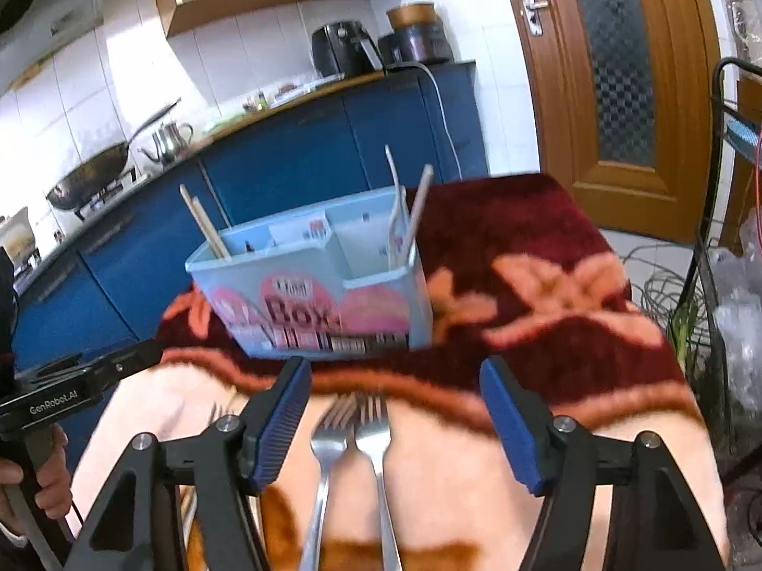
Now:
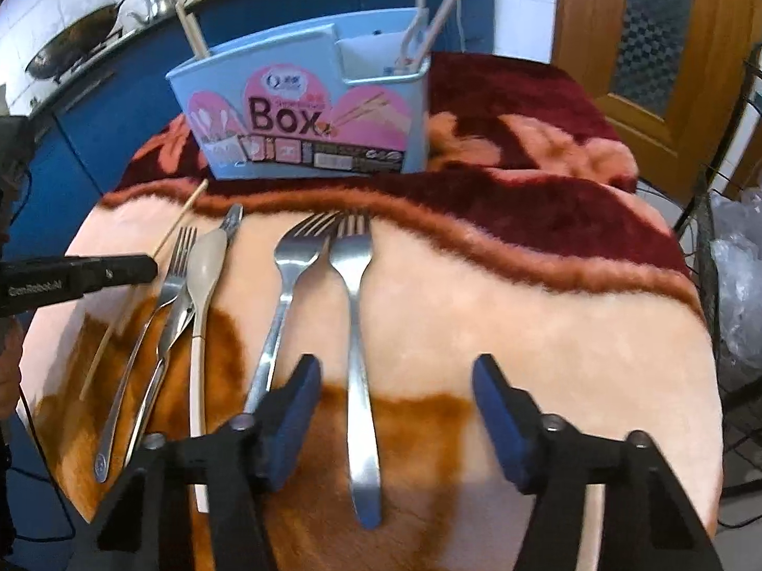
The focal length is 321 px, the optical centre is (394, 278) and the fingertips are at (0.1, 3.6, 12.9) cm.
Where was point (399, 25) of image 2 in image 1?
[384, 207]
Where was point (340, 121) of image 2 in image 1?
[347, 315]
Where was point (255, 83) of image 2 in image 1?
[267, 286]
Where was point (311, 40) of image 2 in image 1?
[309, 252]
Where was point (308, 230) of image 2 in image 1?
[335, 420]
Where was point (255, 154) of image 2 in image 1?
[278, 340]
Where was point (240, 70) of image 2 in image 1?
[252, 274]
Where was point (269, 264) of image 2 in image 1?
[307, 451]
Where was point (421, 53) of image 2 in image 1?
[409, 236]
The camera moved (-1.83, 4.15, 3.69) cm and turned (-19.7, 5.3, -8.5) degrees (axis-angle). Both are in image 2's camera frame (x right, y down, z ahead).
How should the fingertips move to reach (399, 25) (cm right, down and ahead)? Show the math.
Match in image 1: (384, 207)
Lens distortion: too large to triangulate
Depth by eye ≈ 16.9 cm
Right of the camera ≈ 0.4 cm
Down from the camera ≈ -17.4 cm
From the fingertips = (right, down, depth) − fingertips = (0.4, -17.4, 16.9) − (0.1, 3.6, 12.9) = (0.3, -21.0, 4.0) cm
Would closing now pinch that exact spot? no
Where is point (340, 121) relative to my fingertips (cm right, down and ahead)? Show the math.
Match in image 1: (347, 315)
Lens distortion: too large to triangulate
Depth by eye ≈ 18.1 cm
Right of the camera ≈ -3.3 cm
Down from the camera ≈ -9.9 cm
From the fingertips = (right, down, depth) − fingertips = (-3.3, -9.9, 18.1) − (0.1, 3.6, 12.9) = (-3.4, -13.5, 5.2) cm
Would closing now pinch that exact spot? no
